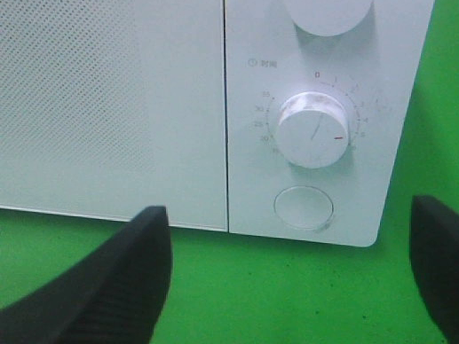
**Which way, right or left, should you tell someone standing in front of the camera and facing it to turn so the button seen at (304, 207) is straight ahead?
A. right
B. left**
B.

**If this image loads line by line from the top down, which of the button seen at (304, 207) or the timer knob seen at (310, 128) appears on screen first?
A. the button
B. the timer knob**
B.

